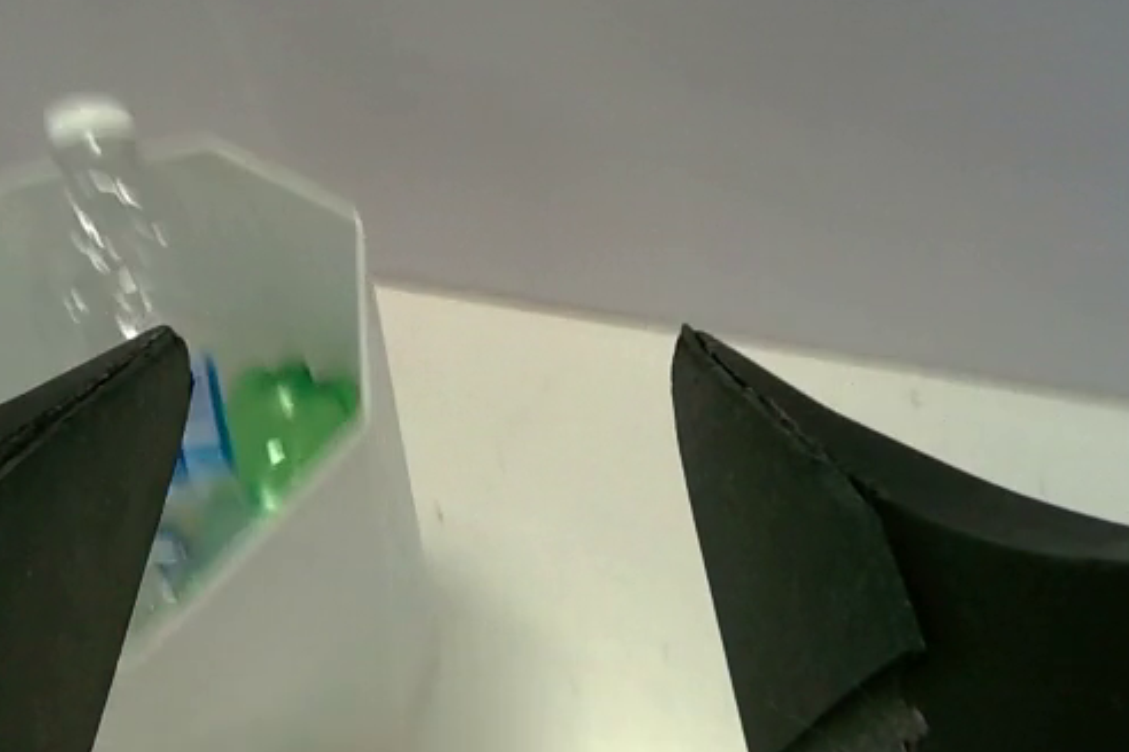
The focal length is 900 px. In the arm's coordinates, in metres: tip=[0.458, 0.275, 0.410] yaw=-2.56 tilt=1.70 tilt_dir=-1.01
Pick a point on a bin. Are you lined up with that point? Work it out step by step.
Bin: at (283, 629)
Spot straight below the gripper: below the image
Error right in the image ≈ -0.081 m
Error up in the image ≈ 0.030 m
Image right, in the arm's axes = (cos(yaw), sin(yaw)) = (cos(-2.56), sin(-2.56)) = (-0.836, -0.549)
Image up, in the arm's axes = (-sin(yaw), cos(yaw)) = (0.549, -0.836)
Move = error right × image right + error up × image up = -0.081 × (-0.836, -0.549) + 0.030 × (0.549, -0.836) = (0.084, 0.019) m
Goal = tip + move = (0.458, 0.275) + (0.084, 0.019) = (0.542, 0.294) m
Distance to move = √(0.084² + 0.019²) = 0.086 m
Lined up (within 0.02 m)? 0.086 ≥ 0.02, so no
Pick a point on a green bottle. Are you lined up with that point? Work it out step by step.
Green bottle: at (283, 411)
Spot straight below the gripper: below the image
Error right in the image ≈ -0.105 m
Error up in the image ≈ 0.140 m
Image right, in the arm's axes = (cos(yaw), sin(yaw)) = (cos(-2.56), sin(-2.56)) = (-0.836, -0.549)
Image up, in the arm's axes = (-sin(yaw), cos(yaw)) = (0.549, -0.836)
Move = error right × image right + error up × image up = -0.105 × (-0.836, -0.549) + 0.140 × (0.549, -0.836) = (0.165, -0.059) m
Goal = tip + move = (0.458, 0.275) + (0.165, -0.059) = (0.623, 0.216) m
Distance to move = √(0.165² + (-0.059)²) = 0.175 m
Lined up (within 0.02 m)? 0.175 ≥ 0.02, so no
